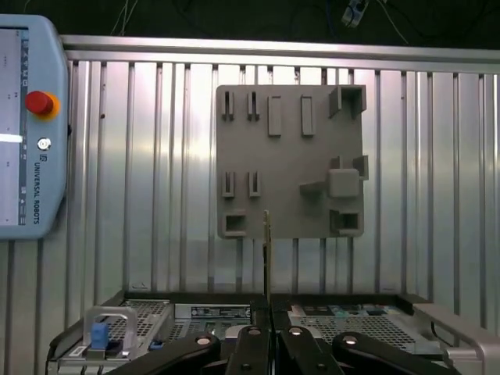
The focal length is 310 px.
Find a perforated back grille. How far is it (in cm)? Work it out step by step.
Pixel: (377, 327)
Edge pixels: (301, 324), (407, 334)
Size in the image = √((407 − 301)² + (334 − 324)²) = 106 px
Physical size ≈ 11.3 cm
Distance = focal length × physical size / size in the image = 310 × 11.3 / 106 = 33.0 cm
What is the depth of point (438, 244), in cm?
44.7
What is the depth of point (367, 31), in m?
1.311
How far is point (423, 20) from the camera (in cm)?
132.4
